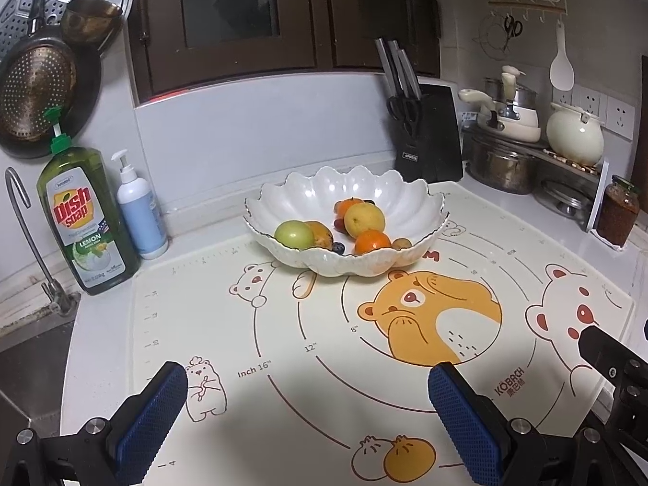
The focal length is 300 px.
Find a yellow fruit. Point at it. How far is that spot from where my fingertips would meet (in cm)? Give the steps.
Where the fingertips would meet: at (307, 357), depth ~ 13.1 cm
Yellow fruit: at (363, 217), depth ~ 37.3 cm
Forward = object depth - fingertip depth = 37.3 - 13.1 = 24.2 cm
Right of the fingertips ~ 7.2 cm
Down from the fingertips ~ -11.7 cm
Straight-line distance = sqrt(forward**2 + right**2 + down**2) = sqrt(24.2**2 + 7.2**2 + (-11.7)**2) = 27.8 cm
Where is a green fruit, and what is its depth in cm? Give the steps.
Position in the image: (293, 234)
Edge pixels: (275, 231), (314, 237)
Span in the image = sqrt((314 - 275)**2 + (237 - 231)**2) = 39 px
Real span ~ 4.5 cm
Distance from the camera = focal length * real span / span in the image = 300 * 4.5 / 39 = 34.6 cm
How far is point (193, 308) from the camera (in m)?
0.343
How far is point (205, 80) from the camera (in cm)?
43.7
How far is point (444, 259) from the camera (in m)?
0.381
